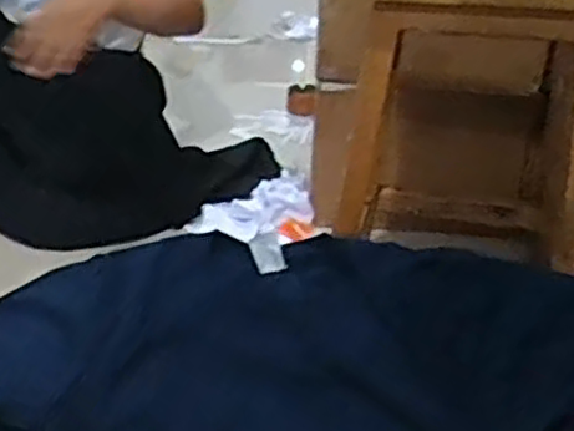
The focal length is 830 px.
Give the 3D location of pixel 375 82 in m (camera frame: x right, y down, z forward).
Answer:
(0.098, -0.147, 0.932)

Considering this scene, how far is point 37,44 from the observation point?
1293 mm

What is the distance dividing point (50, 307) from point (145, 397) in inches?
5.54

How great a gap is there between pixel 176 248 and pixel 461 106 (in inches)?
21.97

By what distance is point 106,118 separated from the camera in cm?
148.6

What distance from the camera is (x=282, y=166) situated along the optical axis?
163.7 centimetres

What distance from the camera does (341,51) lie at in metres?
1.25

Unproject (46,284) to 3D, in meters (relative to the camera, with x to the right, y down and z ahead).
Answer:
(-0.245, 0.071, 0.830)

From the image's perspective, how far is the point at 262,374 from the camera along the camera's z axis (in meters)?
0.79

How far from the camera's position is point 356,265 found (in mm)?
846

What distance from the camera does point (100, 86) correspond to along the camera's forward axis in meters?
1.46

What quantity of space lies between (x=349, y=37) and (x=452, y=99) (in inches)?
6.94

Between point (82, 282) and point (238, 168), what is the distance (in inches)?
29.90

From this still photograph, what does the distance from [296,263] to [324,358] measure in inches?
4.20

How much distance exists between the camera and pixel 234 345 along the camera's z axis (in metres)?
0.80

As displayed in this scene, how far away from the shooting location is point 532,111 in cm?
120.0

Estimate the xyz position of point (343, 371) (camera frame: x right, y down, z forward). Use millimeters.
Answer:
(54, 153, 801)
